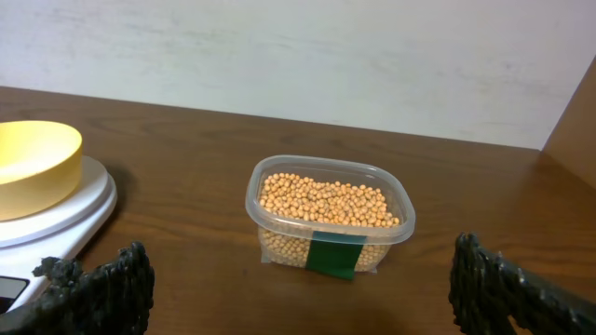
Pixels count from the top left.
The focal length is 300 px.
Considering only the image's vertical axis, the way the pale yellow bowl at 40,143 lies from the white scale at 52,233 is up.
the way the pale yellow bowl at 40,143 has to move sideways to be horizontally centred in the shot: right.
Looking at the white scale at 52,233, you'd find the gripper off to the right in this shot.
